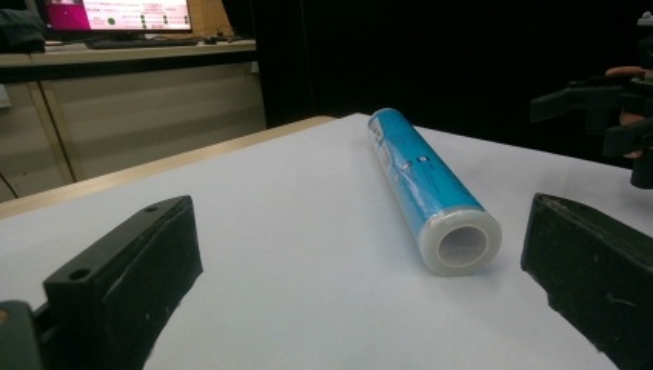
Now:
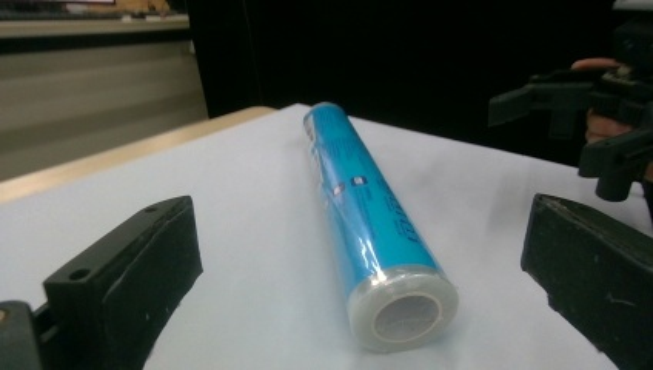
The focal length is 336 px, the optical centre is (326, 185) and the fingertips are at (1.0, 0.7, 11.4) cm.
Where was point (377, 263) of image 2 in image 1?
[439, 205]
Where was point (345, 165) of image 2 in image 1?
[410, 149]
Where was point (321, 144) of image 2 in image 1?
[387, 137]
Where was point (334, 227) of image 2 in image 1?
[404, 190]
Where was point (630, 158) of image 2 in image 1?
[646, 138]
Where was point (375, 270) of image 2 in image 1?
[437, 210]
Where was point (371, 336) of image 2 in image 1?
[436, 259]
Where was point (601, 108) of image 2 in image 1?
[629, 106]
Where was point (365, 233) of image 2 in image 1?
[430, 190]
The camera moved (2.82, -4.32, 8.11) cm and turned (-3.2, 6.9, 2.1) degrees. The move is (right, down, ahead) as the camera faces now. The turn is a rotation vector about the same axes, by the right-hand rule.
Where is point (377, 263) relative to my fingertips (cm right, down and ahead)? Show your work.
In image 1: (439, 205)
Lens distortion: small
With the camera's turn undone = (439, 205) rotated by (3.2, -6.9, -2.1) degrees = (396, 183)
Disparity in y = 183 - 263 = -80 px
Pixels from centre = 183 - 185 = -2 px
Depth = (focal length * move down - pixels from centre * move ahead) / disparity = (336 * (-4.32) - (-2) * 8.11) / (-80) = (-1451.52 - (-16.22)) / (-80) = -1435.3 / (-80) = 17.9 cm
Right of the camera = (x - centre x) * depth / focal length = (377 - 326) * 17.9 / 336 = 2.7 cm
Down from the camera = (y - centre y) * depth / focal length = (263 - 185) * 17.9 / 336 = 4.2 cm
From the fingertips = (right, down, depth) - fingertips = (2.7, 4.2, 17.9) - (1.0, 0.7, 11.4) = (1.7, 3.5, 6.5) cm
Between the fingers? no
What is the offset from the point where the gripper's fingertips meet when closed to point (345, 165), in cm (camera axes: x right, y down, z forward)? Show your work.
In image 1: (410, 149)
Lens distortion: small
With the camera's turn undone = (410, 149) rotated by (3.2, -6.9, -2.1) degrees = (367, 129)
Disparity in y = 129 - 165 = -36 px
Pixels from centre = 129 - 185 = -56 px
Depth = (focal length * move down - pixels from centre * move ahead) / disparity = (336 * (-4.32) - (-56) * 8.11) / (-36) = (-1451.52 - (-454.16)) / (-36) = -997.36 / (-36) = 27.7 cm
Right of the camera = (x - centre x) * depth / focal length = (345 - 326) * 27.7 / 336 = 1.6 cm
Down from the camera = (y - centre y) * depth / focal length = (165 - 185) * 27.7 / 336 = -1.6 cm
From the fingertips = (right, down, depth) - fingertips = (1.6, -1.6, 27.7) - (1.0, 0.7, 11.4) = (0.6, -2.3, 16.3) cm
Between the fingers? no
